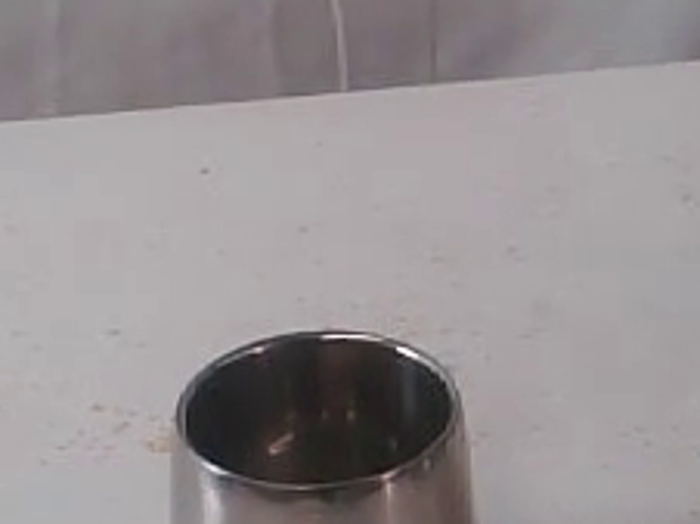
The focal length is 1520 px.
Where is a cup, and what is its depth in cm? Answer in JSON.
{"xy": [317, 460], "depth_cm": 38.6}
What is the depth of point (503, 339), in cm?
52.0
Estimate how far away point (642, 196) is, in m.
0.607
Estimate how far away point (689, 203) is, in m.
0.599
